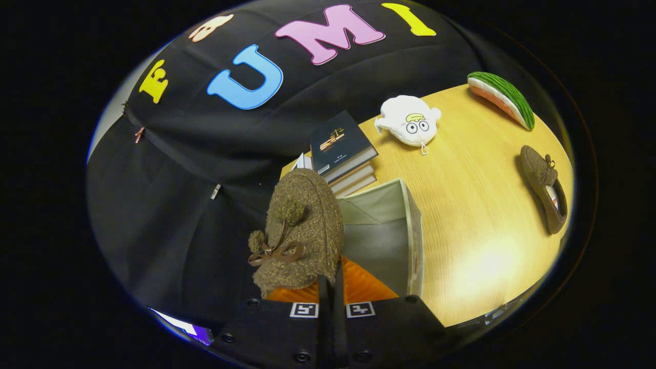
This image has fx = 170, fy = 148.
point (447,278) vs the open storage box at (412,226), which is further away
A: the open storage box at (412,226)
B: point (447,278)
B
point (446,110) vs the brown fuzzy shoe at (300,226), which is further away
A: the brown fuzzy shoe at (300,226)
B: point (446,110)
B
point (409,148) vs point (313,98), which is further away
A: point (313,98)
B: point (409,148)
A
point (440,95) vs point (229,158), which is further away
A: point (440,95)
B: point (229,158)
B
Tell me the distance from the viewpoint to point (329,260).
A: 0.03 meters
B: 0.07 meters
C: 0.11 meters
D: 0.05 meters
C
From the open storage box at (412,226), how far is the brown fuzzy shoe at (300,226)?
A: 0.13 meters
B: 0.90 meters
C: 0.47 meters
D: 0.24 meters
A
